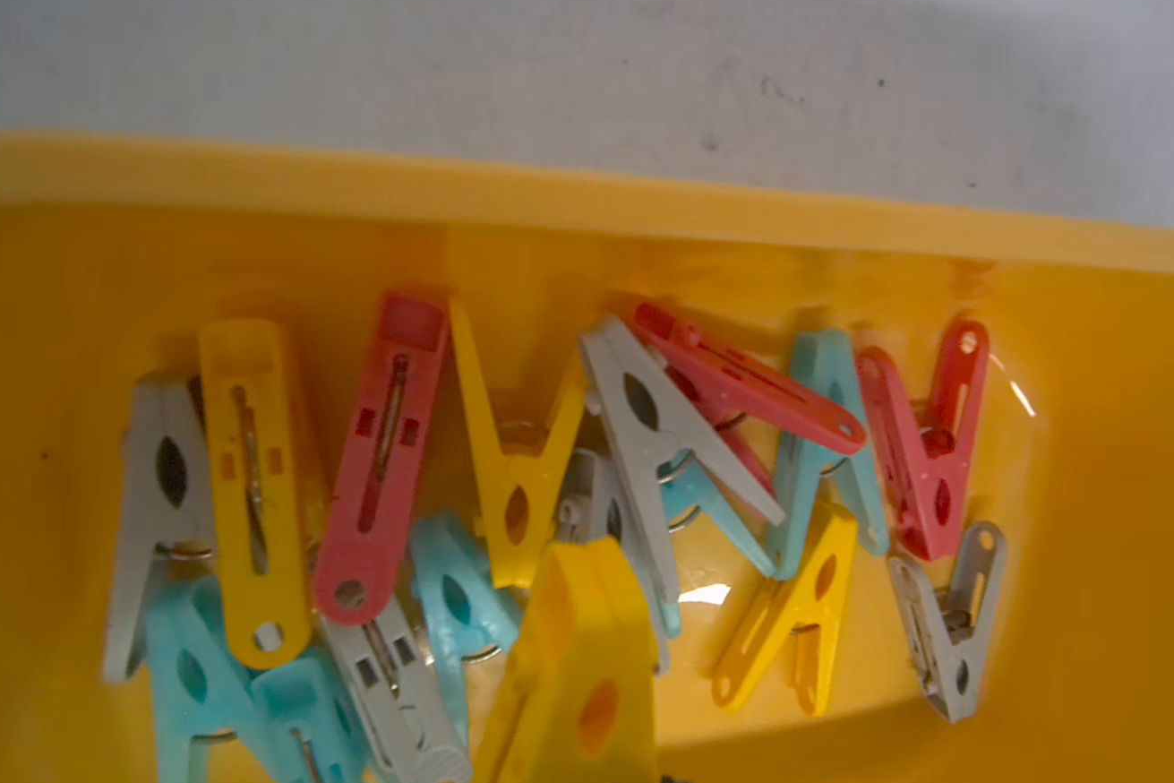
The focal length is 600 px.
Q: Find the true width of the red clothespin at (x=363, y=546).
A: 0.012m
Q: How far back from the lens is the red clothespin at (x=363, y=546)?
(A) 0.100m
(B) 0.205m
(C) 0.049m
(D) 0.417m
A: A
